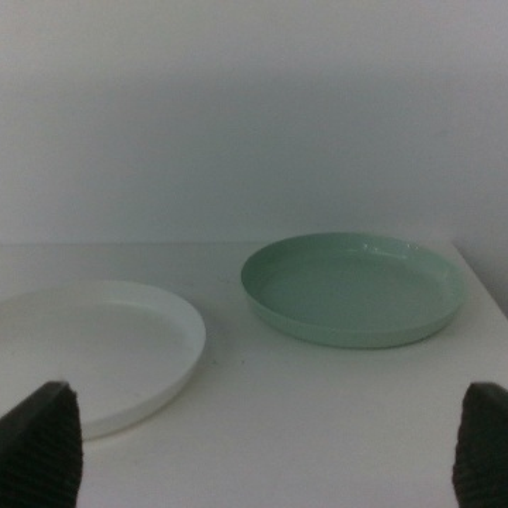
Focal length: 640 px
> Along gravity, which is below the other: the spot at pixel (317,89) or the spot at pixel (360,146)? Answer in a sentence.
The spot at pixel (360,146) is lower.
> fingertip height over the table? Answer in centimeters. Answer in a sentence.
I'd estimate 17.9 centimetres.
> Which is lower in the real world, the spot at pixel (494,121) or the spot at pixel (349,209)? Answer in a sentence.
The spot at pixel (349,209) is lower.
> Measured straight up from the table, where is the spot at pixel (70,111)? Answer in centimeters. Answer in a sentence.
Its height is 13.9 centimetres.
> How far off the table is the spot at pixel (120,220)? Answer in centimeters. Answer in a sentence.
Its height is 2.8 centimetres.
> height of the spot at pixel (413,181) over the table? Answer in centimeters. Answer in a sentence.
It's 6.4 centimetres up.
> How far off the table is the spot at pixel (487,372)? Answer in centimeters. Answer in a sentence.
Its height is 0.0 centimetres.
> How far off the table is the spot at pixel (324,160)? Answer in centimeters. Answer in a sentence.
It's 8.7 centimetres up.
